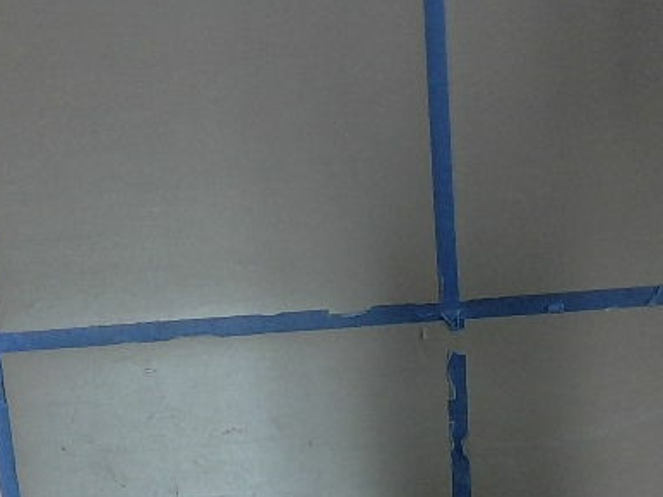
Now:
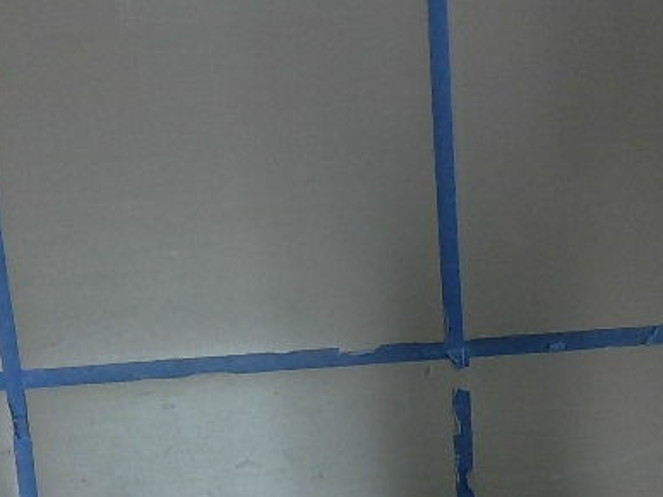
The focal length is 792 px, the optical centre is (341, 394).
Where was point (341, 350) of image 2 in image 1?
[331, 312]
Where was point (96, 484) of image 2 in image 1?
[77, 452]
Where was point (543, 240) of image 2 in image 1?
[543, 196]
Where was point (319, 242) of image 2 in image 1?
[307, 198]
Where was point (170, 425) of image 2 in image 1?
[153, 391]
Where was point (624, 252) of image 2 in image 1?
[627, 209]
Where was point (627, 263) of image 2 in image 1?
[631, 220]
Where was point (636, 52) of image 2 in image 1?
out of view
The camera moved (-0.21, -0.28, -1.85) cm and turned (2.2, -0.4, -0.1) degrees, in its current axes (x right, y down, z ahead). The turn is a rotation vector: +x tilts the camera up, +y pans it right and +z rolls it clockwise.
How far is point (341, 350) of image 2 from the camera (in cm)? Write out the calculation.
In image 1: (331, 312)
Lens distortion: small
Without the rotation = (331, 312) rotated by (-2.2, 0.4, 0.1) degrees = (337, 343)
Disparity in y = 343 − 350 = -7 px, too small to triangulate
Estimated depth ≈ 45.2 cm
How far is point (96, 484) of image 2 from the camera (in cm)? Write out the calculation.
In image 1: (77, 452)
Lens distortion: small
Without the rotation = (77, 452) rotated by (-2.2, 0.4, 0.1) degrees = (82, 482)
Disparity in x = 82 − 96 = -14 px
Pixels from centre = 82 − 341 = -259 px
Depth = (focal length × move right − pixels from centre × move ahead) / disparity = (792 × (-0.21) − (-259) × (-1.85)) / (-14) = (-166.32 − 479.15) / (-14) = -645.47 / (-14) = 46.1 cm
